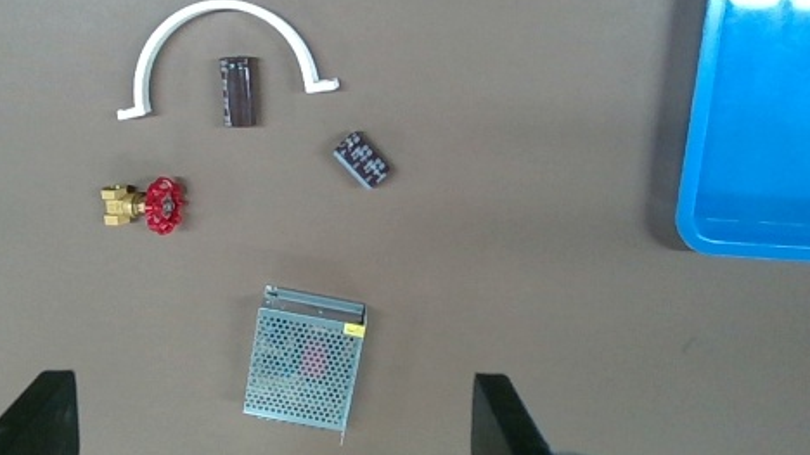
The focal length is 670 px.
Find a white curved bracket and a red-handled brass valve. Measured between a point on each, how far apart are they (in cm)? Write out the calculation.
White curved bracket: at (314, 85), depth ≈ 58.4 cm
Red-handled brass valve: at (160, 203), depth ≈ 60.1 cm
Gap across the image ≈ 17.2 cm
Depth gap = 60.1 − 58.4 = 1.7 cm
Total distance = √(gap across the image² + depth gap²) = √(17.2² + 1.7²) = 17.3 cm
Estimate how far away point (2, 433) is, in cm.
12.1
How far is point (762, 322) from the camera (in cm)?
62.0
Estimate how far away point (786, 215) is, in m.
0.598
